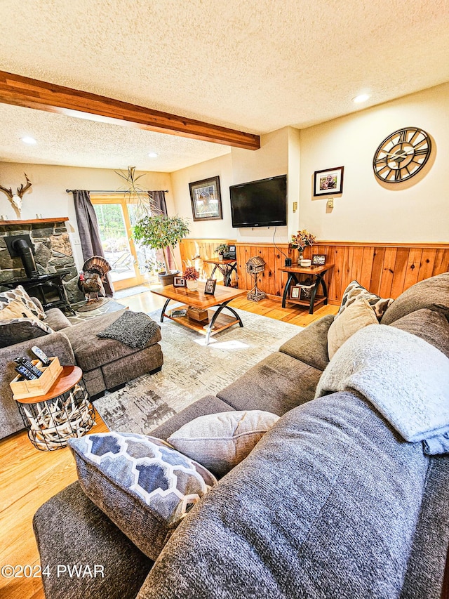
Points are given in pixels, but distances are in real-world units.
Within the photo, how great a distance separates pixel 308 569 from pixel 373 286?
3.50 m

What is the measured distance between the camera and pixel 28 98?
1868mm

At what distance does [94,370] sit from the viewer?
200 centimetres

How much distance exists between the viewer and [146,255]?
5848 mm

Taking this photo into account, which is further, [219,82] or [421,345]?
[219,82]

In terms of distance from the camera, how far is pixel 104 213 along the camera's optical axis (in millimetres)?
5113

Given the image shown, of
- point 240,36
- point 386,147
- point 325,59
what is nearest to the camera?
point 240,36

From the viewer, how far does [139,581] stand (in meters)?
0.53

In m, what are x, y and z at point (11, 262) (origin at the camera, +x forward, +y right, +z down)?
(3.92, -3.41, -0.58)

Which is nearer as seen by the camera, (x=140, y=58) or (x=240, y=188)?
(x=140, y=58)

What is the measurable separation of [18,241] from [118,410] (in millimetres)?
3584

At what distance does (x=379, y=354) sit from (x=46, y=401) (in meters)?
1.85

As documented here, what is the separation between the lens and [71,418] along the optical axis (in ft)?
5.53

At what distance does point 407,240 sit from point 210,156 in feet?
11.8

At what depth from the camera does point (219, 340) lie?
2873 mm

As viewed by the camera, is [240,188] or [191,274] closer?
[191,274]

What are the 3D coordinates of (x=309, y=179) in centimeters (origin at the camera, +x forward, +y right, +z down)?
(352, 122, -173)

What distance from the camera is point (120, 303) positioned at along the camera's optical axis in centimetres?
468

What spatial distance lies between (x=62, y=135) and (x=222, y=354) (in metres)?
3.20

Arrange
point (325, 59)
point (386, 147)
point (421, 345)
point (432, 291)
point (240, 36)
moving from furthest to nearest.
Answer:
1. point (386, 147)
2. point (325, 59)
3. point (240, 36)
4. point (432, 291)
5. point (421, 345)

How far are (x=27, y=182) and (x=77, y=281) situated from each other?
1.73 meters

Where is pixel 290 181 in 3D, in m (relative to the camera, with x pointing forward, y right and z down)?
(3.48, 0.94, -1.68)

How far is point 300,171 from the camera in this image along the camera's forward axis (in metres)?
3.57
